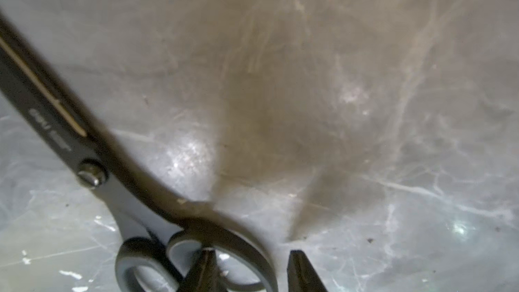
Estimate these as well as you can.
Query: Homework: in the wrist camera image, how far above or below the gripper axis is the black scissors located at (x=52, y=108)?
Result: 6.1 centimeters up relative to the gripper axis.
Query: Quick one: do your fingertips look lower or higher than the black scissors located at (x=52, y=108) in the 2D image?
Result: The fingertips are lower in the 2D image.
